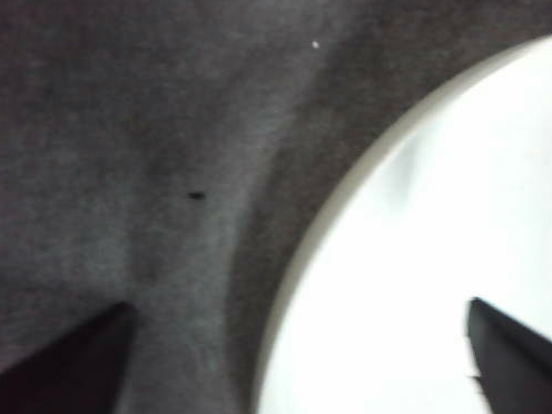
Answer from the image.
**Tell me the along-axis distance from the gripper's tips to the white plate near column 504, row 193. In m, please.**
around 0.048 m

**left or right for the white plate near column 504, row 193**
right

